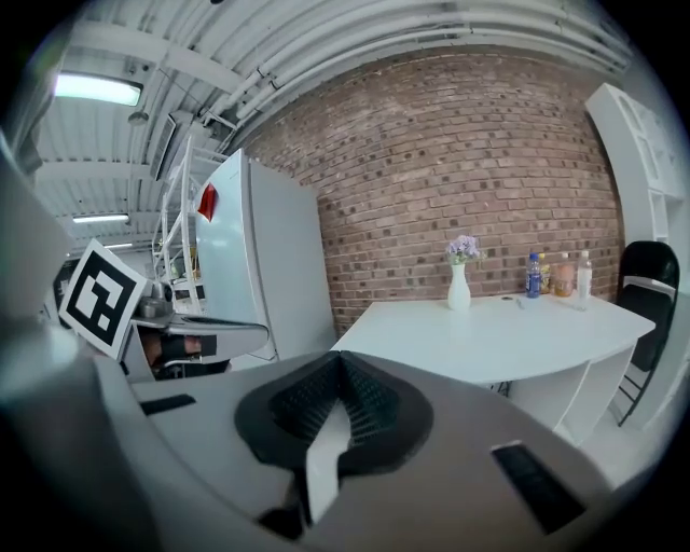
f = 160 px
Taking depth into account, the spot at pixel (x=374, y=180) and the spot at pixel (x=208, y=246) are 0.968 m apart.
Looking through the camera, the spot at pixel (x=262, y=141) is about 1.245 m away.
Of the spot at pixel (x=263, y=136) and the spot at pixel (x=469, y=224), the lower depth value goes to the spot at pixel (x=469, y=224).
